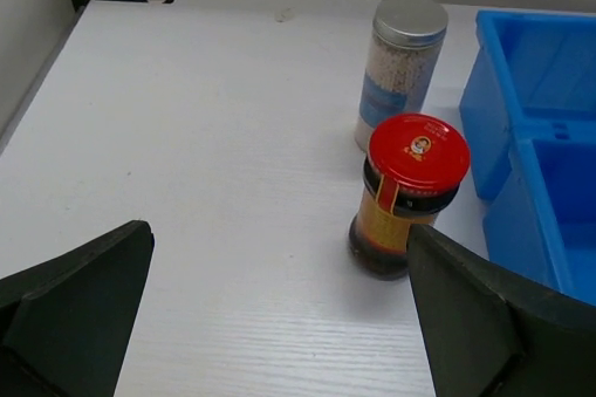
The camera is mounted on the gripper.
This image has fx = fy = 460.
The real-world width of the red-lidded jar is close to 5 centimeters.
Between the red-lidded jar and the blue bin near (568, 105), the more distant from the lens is the blue bin.
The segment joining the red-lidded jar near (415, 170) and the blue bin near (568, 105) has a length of 32 centimeters.
